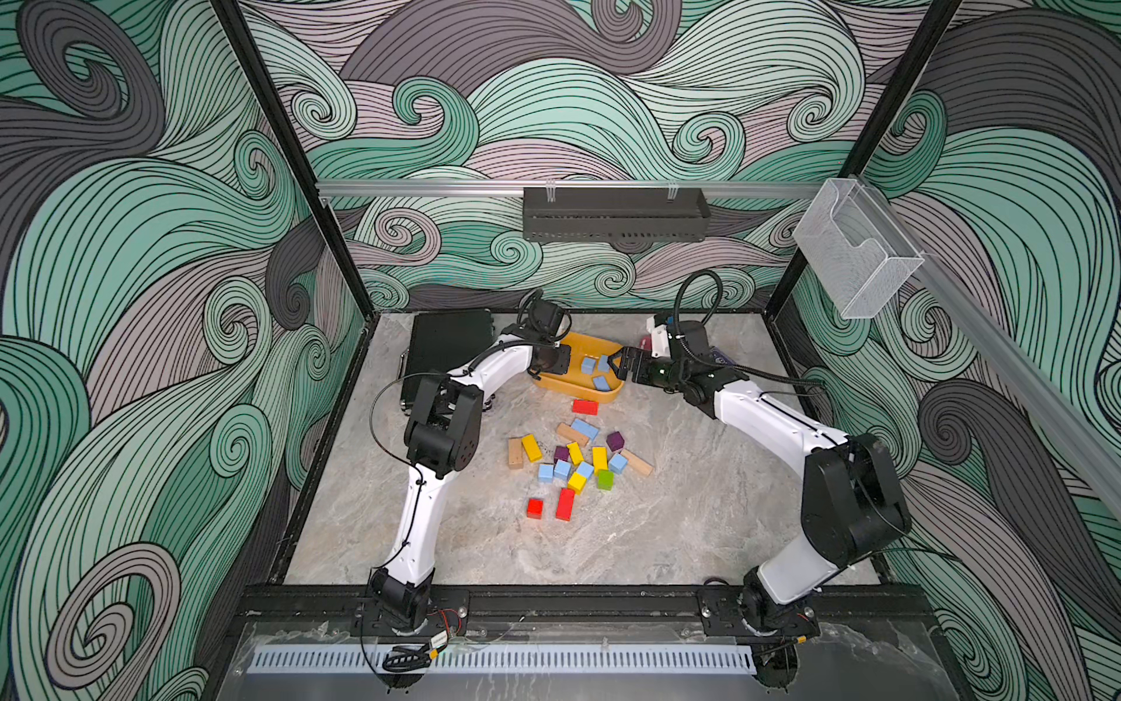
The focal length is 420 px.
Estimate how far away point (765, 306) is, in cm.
127.0
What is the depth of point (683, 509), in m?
0.873
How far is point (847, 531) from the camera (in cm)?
45.0
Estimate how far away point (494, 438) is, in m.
0.977
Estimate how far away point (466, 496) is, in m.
0.892
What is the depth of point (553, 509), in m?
0.869
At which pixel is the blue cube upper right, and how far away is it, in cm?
(618, 462), 91.2 cm
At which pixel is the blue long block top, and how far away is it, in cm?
(585, 427), 98.0 cm
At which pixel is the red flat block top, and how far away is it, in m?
(580, 407), 1.029 m
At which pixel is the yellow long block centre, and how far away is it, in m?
(599, 458), 0.937 m
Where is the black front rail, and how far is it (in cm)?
(658, 600), 76.9 cm
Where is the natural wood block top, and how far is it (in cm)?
(565, 430), 98.3 cm
